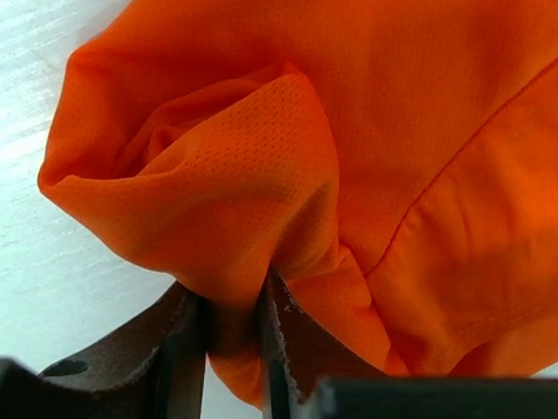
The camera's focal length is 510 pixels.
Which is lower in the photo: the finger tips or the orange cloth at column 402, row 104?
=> the finger tips
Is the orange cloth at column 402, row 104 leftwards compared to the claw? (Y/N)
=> N
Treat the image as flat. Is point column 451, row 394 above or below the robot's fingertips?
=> below
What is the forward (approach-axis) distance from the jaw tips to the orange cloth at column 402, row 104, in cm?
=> around 3.4 centimeters
